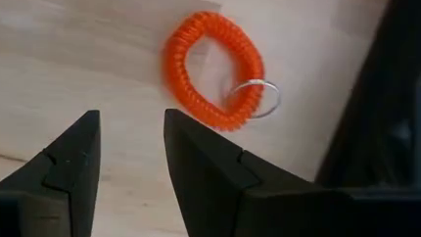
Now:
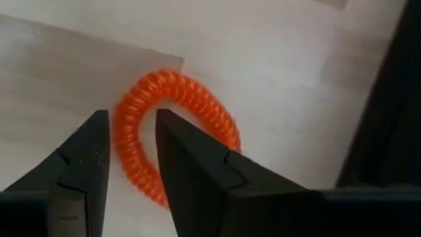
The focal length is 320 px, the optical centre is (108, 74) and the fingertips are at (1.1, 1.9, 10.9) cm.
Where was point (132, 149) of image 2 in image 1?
[180, 74]
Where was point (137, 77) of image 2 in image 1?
[185, 16]
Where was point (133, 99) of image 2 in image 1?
[182, 32]
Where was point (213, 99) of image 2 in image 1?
[245, 34]
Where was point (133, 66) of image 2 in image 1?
[181, 8]
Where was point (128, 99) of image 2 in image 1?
[178, 32]
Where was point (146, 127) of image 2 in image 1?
[190, 59]
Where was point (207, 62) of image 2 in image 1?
[239, 7]
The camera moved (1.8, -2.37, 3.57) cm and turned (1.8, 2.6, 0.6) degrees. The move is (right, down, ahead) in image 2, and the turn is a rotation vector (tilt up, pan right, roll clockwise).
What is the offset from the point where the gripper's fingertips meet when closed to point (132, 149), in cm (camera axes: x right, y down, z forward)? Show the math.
Same point in image 1: (180, 74)
Lens distortion: small
Without the rotation = (180, 74) rotated by (-1.8, -2.6, -0.6) degrees = (165, 83)
Parallax in y = 83 - 149 = -66 px
Pixels from centre = 83 - 74 = 9 px
Depth = (focal length · move down - pixels from centre · move ahead) / parallax = (320 · (-2.37) - 9 · 3.57) / (-66) = (-758.4 - 32.13) / (-66) = -790.53 / (-66) = 12.0 cm
Right of the camera = (x - centre x) · depth / focal length = (132 - 108) · 12.0 / 320 = 0.9 cm
Down from the camera = (y - centre y) · depth / focal length = (149 - 74) · 12.0 / 320 = 2.8 cm
From the fingertips = (right, down, depth) - fingertips = (0.9, 2.8, 12.0) - (1.1, 1.9, 10.9) = (-0.2, 0.9, 1.1) cm
Is that point where the fingertips would close? maybe
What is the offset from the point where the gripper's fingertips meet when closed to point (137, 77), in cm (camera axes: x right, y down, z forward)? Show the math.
Same point in image 1: (185, 16)
Lens distortion: small
Without the rotation = (185, 16) rotated by (-1.8, -2.6, -0.6) degrees = (169, 26)
Parallax in y = 26 - 77 = -51 px
Pixels from centre = 26 - 74 = -48 px
Depth = (focal length · move down - pixels from centre · move ahead) / parallax = (320 · (-2.37) - (-48) · 3.57) / (-51) = (-758.4 - (-171.36)) / (-51) = -587.04 / (-51) = 11.5 cm
Right of the camera = (x - centre x) · depth / focal length = (137 - 108) · 11.5 / 320 = 1.0 cm
Down from the camera = (y - centre y) · depth / focal length = (77 - 74) · 11.5 / 320 = 0.1 cm
From the fingertips = (right, down, depth) - fingertips = (1.0, 0.1, 11.5) - (1.1, 1.9, 10.9) = (-0.1, -1.8, 0.6) cm
Is that point where the fingertips would close? maybe
